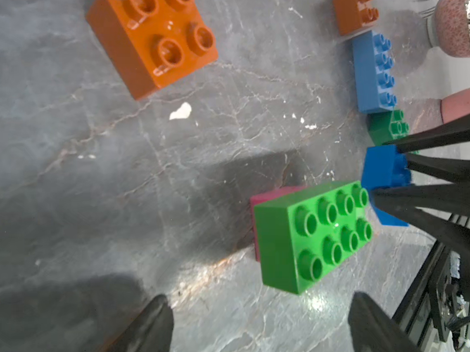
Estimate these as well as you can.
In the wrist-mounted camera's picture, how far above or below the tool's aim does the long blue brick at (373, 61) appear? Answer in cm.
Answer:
4.2 cm up.
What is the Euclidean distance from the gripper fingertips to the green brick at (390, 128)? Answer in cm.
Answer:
Approximately 20.2 cm.
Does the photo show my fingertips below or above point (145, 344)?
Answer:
Above.
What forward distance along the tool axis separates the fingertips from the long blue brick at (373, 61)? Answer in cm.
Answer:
Approximately 17.8 cm.
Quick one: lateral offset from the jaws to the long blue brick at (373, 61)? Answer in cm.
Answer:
9.8 cm right.
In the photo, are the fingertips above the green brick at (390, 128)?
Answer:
No.
